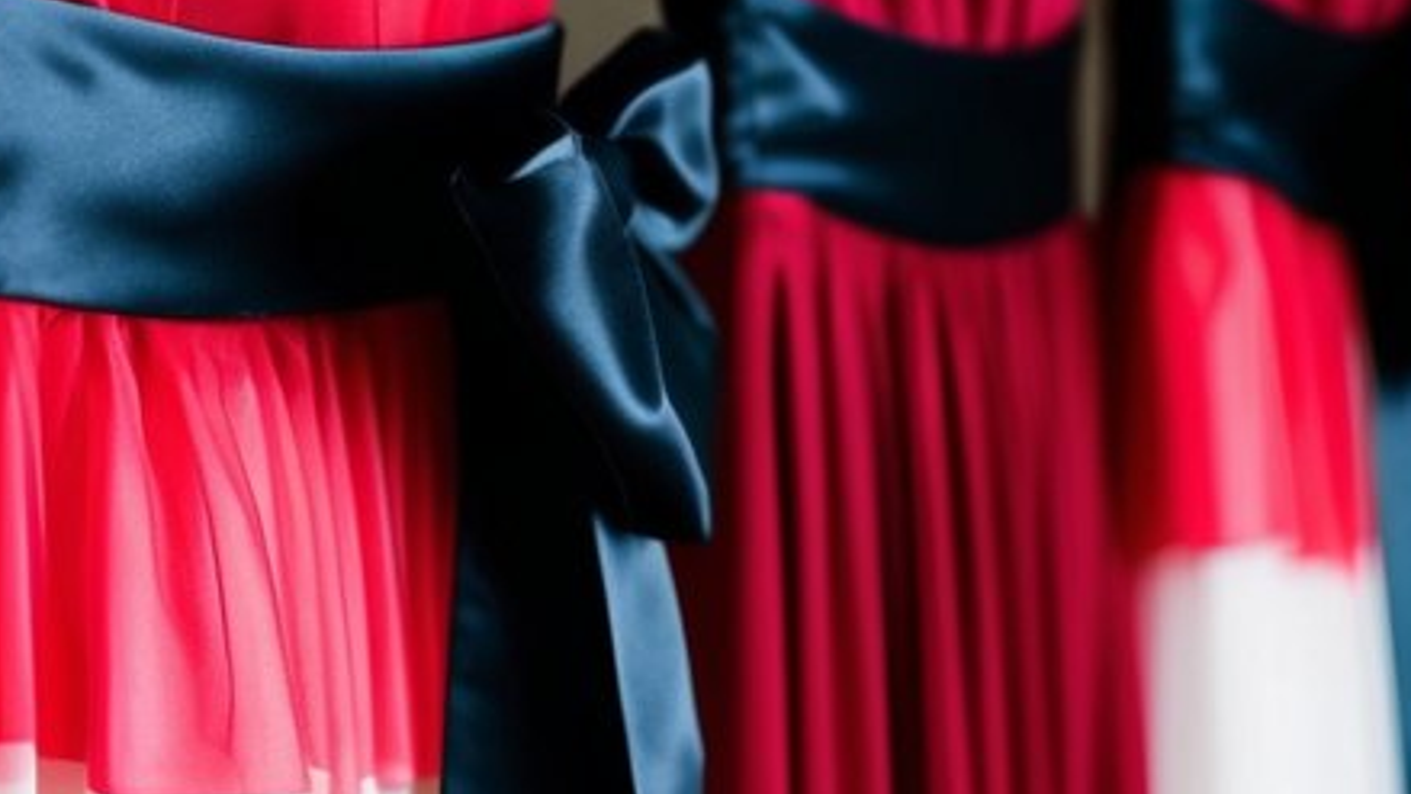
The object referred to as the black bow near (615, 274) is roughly 0.14 meters long.
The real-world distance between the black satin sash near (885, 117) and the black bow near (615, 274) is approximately 0.23 meters.
